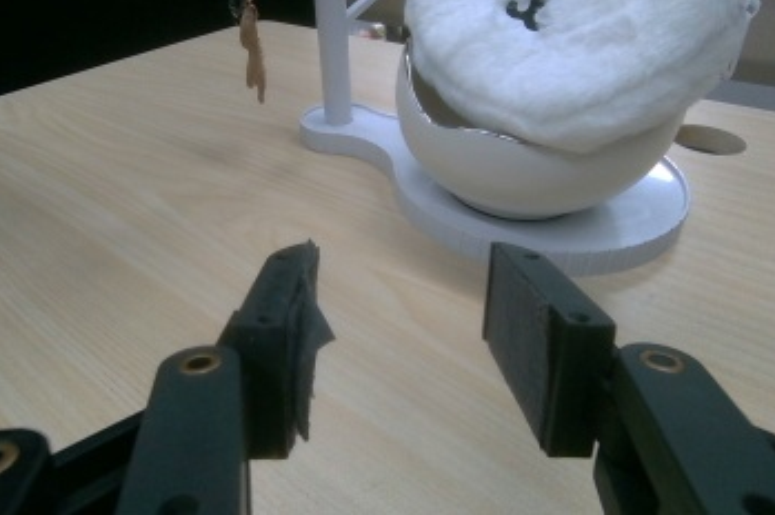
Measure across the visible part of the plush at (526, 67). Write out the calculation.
Physical span ≈ 12.1 cm
Edges: (416, 67), (731, 67)
Span in pixels = 731 - 416 = 315 px
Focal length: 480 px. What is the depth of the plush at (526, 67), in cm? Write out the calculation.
Distance from the camera = focal length × physical span / span in pixels = 480 × 12.1 / 315 = 18.4 cm
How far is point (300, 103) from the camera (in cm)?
41.9
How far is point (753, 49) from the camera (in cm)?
123.9
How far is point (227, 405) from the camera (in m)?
0.061
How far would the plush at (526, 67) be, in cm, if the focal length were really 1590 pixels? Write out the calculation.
Distance from the camera = focal length × physical span / span in pixels = 1590 × 12.1 / 315 = 61.1 cm
